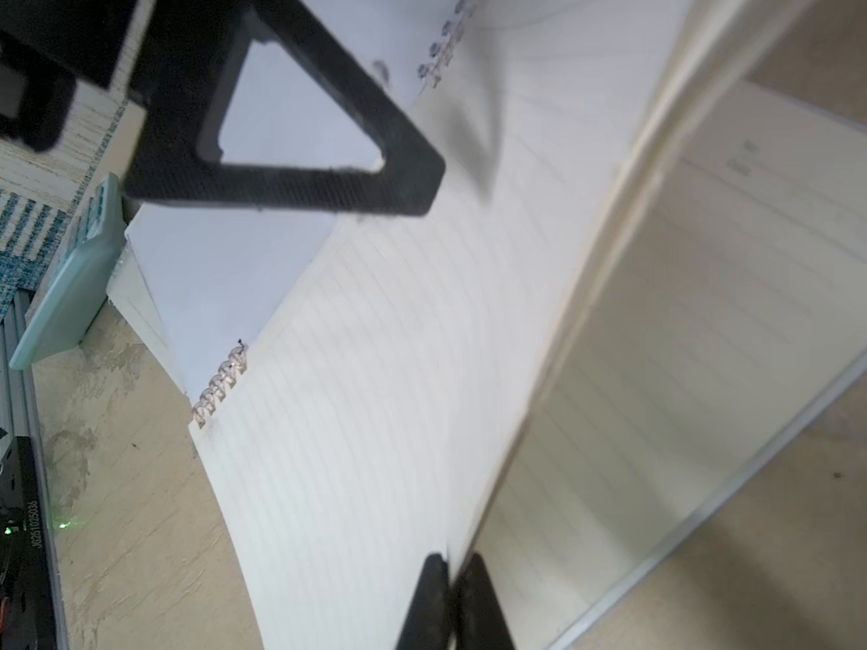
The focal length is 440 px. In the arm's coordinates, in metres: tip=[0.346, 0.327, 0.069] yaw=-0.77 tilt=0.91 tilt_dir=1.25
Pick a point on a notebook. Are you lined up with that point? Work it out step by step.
Notebook: pixel (781, 329)
Going straight down, the gripper lands at: (536, 561)
Gap right in the image ≈ 0.075 m
Gap up in the image ≈ 0.058 m
Image right, in the arm's axes = (cos(yaw), sin(yaw)) = (cos(-0.77), sin(-0.77)) = (0.718, -0.696)
Image up, in the arm's axes = (-sin(yaw), cos(yaw)) = (0.696, 0.718)
Move = gap right · image right + gap up · image up = 0.075 · (0.718, -0.696) + 0.058 · (0.696, 0.718) = (0.094, -0.011) m
New position = tip + move = (0.346, 0.327) + (0.094, -0.011) = (0.440, 0.316) m
Length of the move = √(0.094² + (-0.011)²) = 0.095 m
Lined up (within 0.02 m)? 0.095 ≥ 0.02, so no
